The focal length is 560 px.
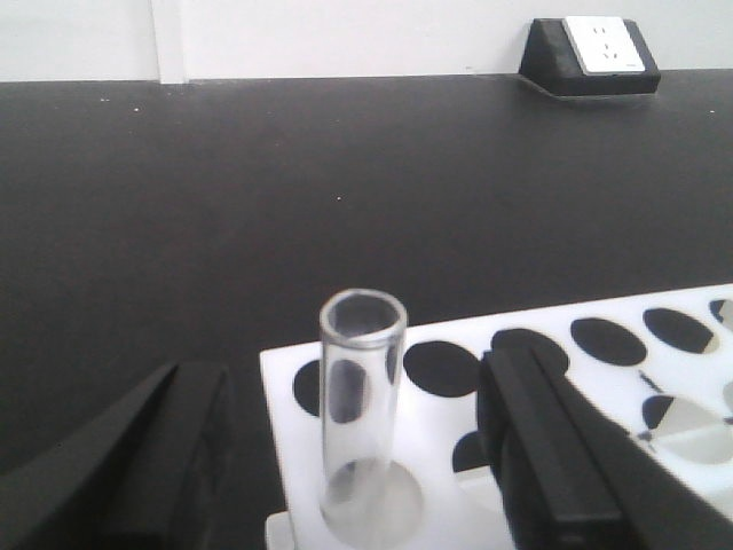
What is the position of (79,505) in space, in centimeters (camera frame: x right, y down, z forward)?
(-3.3, 3.1, 6.9)

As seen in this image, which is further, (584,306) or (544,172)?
(544,172)

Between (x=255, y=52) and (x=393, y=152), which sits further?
(x=255, y=52)

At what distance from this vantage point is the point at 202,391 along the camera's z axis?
0.099 metres

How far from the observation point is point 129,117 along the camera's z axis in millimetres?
529

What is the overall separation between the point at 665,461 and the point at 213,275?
10.32 inches

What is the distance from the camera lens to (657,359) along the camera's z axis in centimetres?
17.6

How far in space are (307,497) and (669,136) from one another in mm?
607

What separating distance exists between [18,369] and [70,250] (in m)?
0.101

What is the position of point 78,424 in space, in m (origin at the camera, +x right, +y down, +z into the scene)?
(-0.121, 0.076, 0.250)

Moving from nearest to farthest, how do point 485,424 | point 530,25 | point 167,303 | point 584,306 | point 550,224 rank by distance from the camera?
point 485,424
point 584,306
point 167,303
point 550,224
point 530,25

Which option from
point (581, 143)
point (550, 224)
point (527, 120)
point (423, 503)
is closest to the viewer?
point (423, 503)

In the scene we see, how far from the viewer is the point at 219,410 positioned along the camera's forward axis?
0.327 feet

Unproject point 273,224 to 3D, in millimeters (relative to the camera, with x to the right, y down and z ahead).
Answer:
(-57, -19, 400)

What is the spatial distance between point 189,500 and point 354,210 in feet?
1.153

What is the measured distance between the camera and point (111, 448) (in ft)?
0.259

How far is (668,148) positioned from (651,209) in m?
0.150

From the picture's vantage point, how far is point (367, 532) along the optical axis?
12.5cm

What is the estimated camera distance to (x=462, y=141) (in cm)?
55.0

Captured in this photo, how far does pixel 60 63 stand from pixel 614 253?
548 mm

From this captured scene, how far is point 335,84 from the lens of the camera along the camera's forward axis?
2.144ft

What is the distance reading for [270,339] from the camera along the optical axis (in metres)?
0.304

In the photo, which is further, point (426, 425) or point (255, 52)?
point (255, 52)
